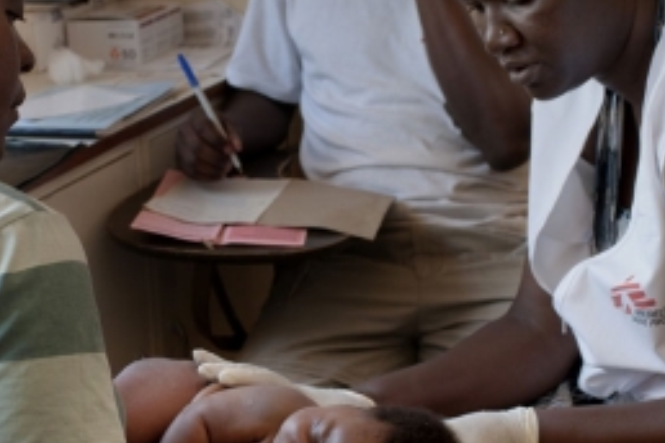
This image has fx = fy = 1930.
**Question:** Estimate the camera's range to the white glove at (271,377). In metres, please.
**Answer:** 2.066 metres

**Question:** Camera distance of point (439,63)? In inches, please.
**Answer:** 94.8 inches

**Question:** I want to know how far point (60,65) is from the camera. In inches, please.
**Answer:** 109.0 inches

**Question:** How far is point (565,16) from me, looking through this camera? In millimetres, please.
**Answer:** 1831 millimetres

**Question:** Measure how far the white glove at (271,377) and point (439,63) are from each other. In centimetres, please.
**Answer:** 55.0 centimetres

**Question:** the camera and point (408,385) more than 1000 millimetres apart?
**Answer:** yes

